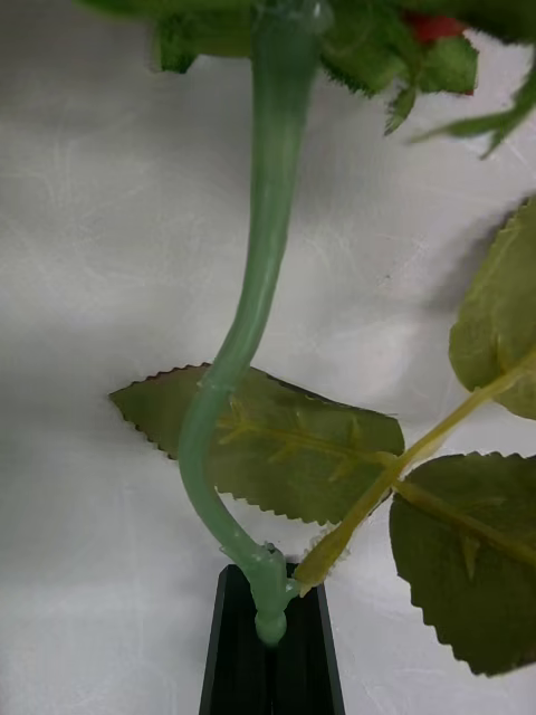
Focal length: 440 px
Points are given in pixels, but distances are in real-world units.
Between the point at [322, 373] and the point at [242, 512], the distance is 3.4 cm.
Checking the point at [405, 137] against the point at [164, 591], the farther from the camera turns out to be the point at [164, 591].
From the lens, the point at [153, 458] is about 9.7 cm away.
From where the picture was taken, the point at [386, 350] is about 9.3 cm away.
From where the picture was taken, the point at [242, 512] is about 9.4 cm away.
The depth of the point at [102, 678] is 11.0 cm.
